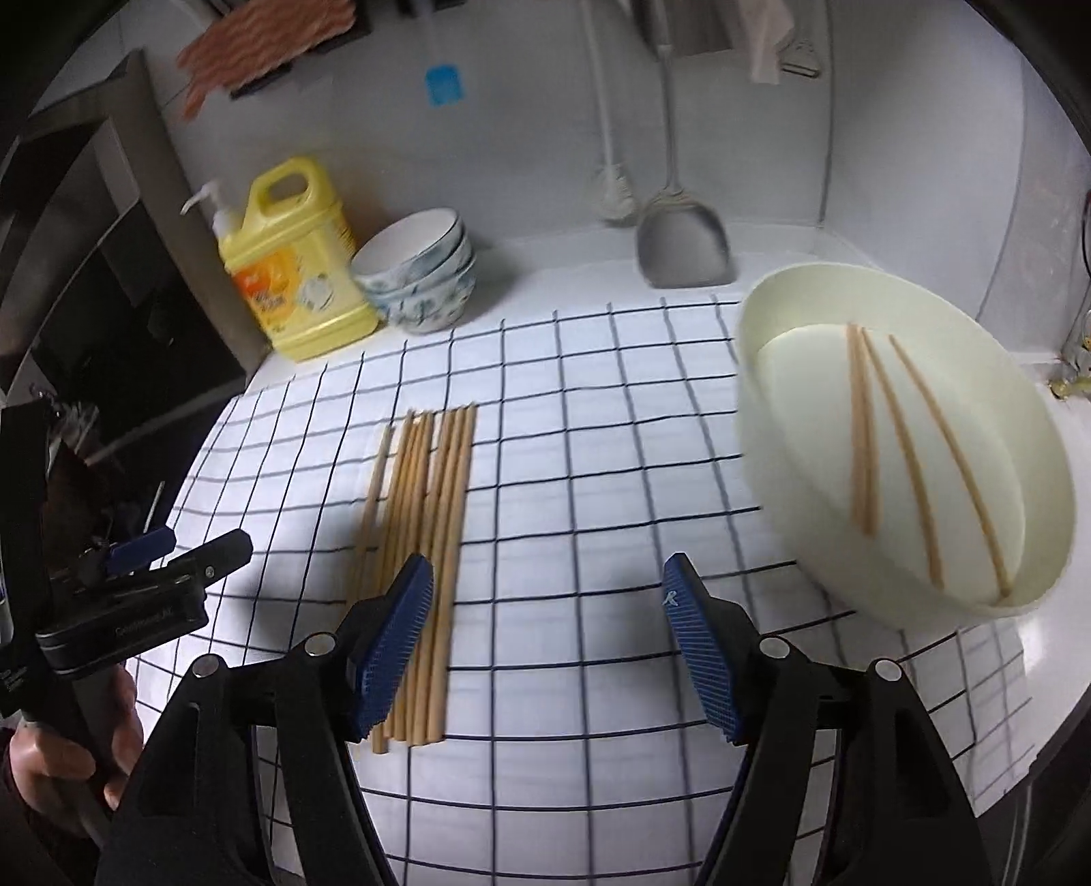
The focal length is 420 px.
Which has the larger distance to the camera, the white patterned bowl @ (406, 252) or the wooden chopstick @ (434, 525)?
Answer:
The white patterned bowl
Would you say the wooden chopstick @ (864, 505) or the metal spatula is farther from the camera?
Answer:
The metal spatula
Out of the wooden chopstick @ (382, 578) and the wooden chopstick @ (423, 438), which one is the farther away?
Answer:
The wooden chopstick @ (423, 438)
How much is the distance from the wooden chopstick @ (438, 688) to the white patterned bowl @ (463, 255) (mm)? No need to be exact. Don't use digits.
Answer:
Three hundred fifty-one millimetres
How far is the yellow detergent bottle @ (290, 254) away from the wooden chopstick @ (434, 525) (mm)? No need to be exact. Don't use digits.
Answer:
Three hundred seven millimetres
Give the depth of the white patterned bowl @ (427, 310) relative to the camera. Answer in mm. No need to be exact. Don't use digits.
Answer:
Three hundred fifty-nine millimetres
